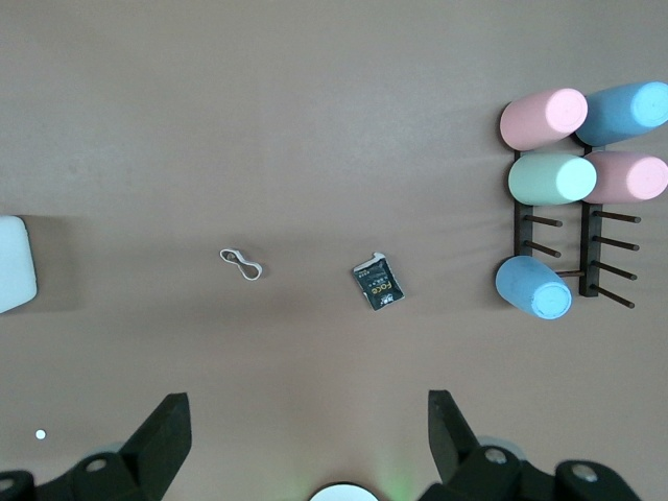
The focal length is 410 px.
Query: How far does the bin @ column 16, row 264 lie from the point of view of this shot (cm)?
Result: 60.5 centimeters
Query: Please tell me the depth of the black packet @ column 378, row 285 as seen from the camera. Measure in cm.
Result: 64.7 centimeters
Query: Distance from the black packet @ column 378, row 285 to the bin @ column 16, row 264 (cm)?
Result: 55.4 centimeters
